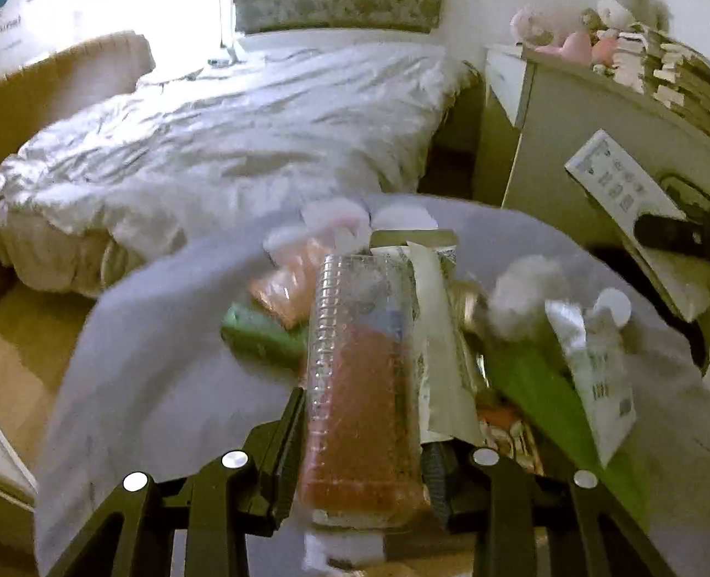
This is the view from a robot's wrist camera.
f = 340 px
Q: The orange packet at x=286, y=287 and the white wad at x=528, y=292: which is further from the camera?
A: orange packet
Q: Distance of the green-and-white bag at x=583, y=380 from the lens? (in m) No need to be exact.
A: 0.15
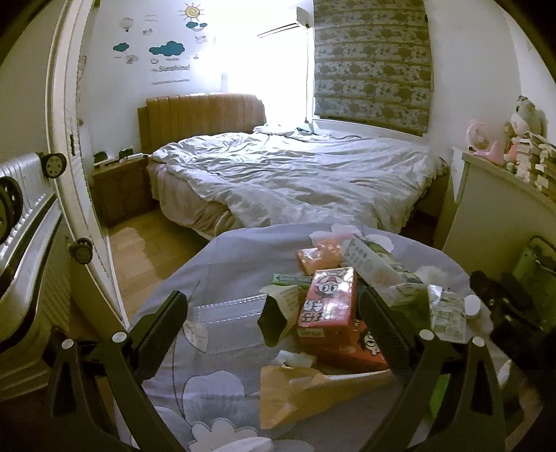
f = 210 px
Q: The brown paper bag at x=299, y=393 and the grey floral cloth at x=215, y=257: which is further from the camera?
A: grey floral cloth
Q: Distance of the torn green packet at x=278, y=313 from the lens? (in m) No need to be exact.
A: 0.15
